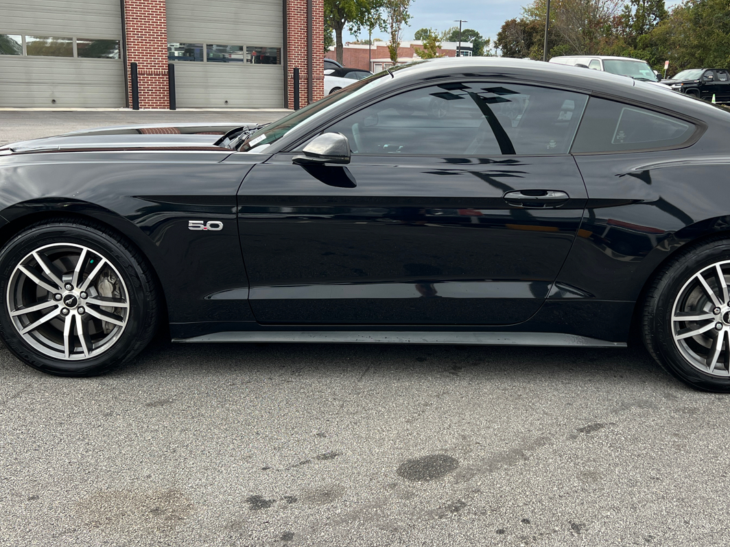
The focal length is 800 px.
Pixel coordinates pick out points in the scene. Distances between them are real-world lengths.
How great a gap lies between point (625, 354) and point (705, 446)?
1.10 meters

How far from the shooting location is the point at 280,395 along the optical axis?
361cm

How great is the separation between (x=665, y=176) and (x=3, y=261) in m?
2.98

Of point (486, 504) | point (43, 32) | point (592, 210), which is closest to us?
point (486, 504)

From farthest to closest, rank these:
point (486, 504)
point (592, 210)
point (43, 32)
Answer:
1. point (43, 32)
2. point (592, 210)
3. point (486, 504)

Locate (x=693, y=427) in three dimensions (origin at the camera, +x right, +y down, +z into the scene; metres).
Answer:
(1.37, 0.64, 3.27)

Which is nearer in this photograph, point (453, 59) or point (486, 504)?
point (486, 504)

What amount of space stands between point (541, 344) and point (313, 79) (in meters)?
23.2

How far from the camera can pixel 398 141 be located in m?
3.65

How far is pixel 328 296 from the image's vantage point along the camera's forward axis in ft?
11.9

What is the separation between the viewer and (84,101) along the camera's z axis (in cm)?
2289

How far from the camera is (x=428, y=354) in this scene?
4.17 meters

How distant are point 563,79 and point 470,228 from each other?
0.85 m

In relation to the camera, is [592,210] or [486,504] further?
[592,210]

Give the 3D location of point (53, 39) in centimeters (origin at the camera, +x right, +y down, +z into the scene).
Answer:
(-833, -631, 2206)

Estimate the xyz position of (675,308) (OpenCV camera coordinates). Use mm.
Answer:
(1415, 162, 3572)

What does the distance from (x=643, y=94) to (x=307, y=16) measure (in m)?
22.6

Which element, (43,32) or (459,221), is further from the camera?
(43,32)

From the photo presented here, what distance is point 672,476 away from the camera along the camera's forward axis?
9.39ft

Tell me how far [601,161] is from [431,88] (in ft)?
2.76

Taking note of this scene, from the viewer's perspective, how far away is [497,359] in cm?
407

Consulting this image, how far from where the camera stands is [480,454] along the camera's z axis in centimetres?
306

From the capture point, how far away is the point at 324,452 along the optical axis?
3.08 metres
